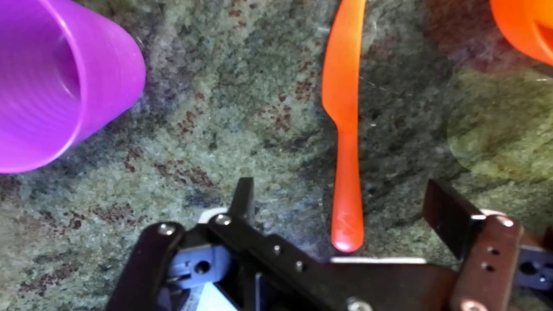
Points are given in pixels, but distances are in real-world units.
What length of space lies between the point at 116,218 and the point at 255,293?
170 millimetres

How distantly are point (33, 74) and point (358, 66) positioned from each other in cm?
18.7

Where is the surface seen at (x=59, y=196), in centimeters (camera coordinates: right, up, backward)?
(-15.4, -2.8, -22.3)

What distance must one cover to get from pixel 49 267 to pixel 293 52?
0.24 m

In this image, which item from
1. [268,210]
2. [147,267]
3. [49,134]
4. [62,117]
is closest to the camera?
[147,267]

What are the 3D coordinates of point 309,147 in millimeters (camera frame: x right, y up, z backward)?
(20, 6, -213)

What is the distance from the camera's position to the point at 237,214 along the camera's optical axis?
123 mm

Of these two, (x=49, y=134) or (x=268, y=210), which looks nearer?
(x=49, y=134)

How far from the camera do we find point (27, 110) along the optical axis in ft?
0.55

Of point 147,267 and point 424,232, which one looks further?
point 424,232

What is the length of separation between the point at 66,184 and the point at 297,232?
16.5cm

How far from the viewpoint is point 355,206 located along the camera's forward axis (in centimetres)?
21.7

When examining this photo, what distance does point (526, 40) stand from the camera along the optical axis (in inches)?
6.22

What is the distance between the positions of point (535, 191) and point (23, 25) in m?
0.33

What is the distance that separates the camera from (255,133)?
0.688 feet

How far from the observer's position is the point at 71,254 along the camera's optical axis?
0.24 meters

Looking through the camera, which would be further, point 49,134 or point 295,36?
point 295,36

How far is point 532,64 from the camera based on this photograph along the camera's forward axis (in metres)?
0.20

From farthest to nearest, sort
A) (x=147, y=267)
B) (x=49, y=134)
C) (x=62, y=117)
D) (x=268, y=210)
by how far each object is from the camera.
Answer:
(x=268, y=210) > (x=62, y=117) > (x=49, y=134) > (x=147, y=267)

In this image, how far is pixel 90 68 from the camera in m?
0.12

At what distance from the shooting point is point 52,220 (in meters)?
0.23

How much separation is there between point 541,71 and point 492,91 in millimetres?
31

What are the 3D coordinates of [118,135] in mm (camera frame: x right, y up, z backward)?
(-106, 14, -210)
